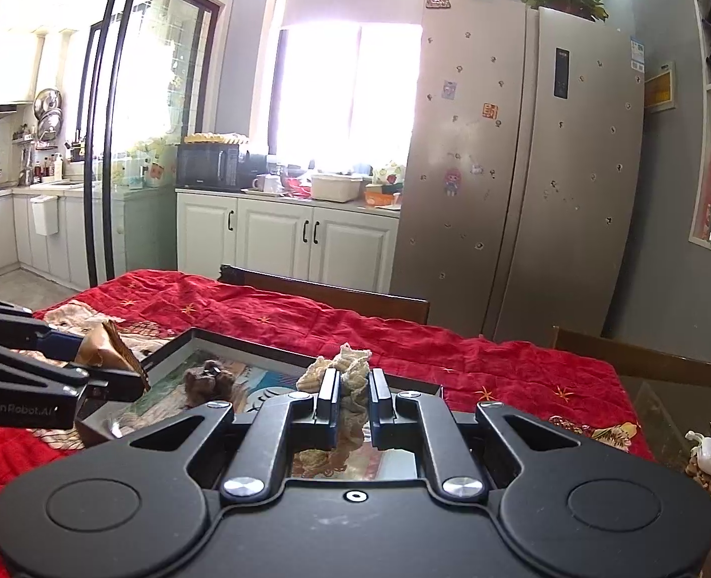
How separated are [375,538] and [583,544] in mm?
31

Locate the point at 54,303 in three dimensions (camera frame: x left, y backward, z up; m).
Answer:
(2.167, -2.043, -0.108)

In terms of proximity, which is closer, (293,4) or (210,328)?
(210,328)

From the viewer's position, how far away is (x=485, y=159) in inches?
48.32

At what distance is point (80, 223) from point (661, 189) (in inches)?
127.56

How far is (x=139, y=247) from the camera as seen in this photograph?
2.03 metres

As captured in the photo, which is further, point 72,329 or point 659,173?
point 659,173

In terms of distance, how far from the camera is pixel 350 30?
1908 mm

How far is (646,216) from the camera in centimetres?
110.3

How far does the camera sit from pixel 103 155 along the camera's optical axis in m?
1.48

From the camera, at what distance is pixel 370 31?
73.97 inches

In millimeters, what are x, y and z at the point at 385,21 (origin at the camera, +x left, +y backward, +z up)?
(-183, -1828, 1617)

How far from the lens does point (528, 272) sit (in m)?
1.30

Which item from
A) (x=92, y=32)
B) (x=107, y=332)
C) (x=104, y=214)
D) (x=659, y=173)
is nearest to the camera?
(x=107, y=332)

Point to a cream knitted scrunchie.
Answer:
(345,368)

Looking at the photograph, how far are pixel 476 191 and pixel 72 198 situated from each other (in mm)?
2591

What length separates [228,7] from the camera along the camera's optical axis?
6.203ft

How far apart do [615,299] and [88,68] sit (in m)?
4.47
